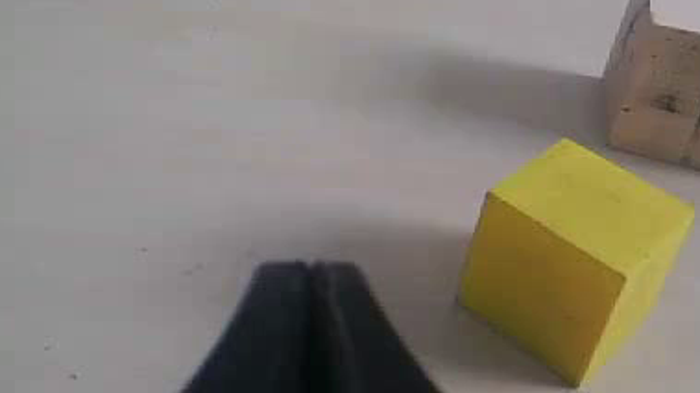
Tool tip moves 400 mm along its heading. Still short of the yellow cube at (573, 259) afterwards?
No

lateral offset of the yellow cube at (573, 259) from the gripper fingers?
0.095 m to the right

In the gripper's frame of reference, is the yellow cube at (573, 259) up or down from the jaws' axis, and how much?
0.102 m down

